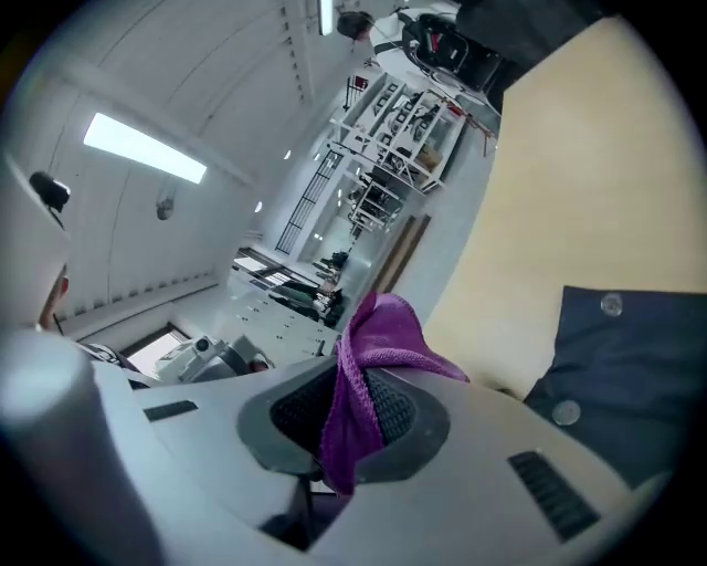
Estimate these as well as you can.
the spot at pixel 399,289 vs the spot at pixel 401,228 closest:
the spot at pixel 399,289
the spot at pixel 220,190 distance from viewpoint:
1.9 m
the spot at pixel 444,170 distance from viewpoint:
2.4 m
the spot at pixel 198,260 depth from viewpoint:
2.2 m
